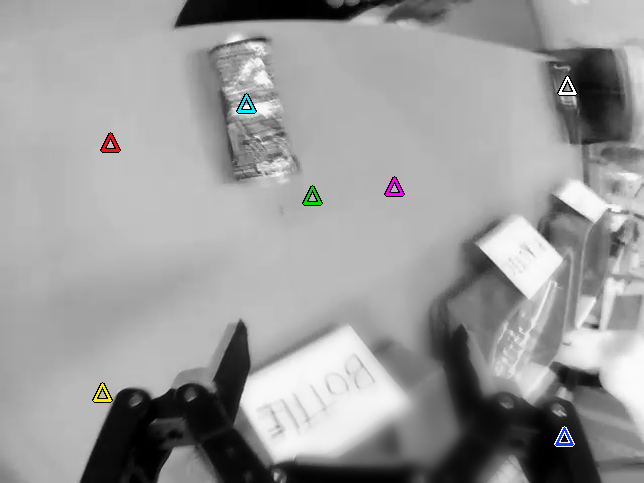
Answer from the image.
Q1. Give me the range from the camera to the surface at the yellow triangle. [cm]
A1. 24.6 centimeters

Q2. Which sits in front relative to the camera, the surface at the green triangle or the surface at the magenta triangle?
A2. the surface at the green triangle

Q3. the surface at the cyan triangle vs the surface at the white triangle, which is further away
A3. the surface at the white triangle

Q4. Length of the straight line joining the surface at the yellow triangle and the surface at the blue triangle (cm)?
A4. 30.8 centimeters

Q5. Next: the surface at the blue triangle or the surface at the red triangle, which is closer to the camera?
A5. the surface at the blue triangle

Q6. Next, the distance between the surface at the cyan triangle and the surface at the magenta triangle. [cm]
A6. 20.5 centimeters

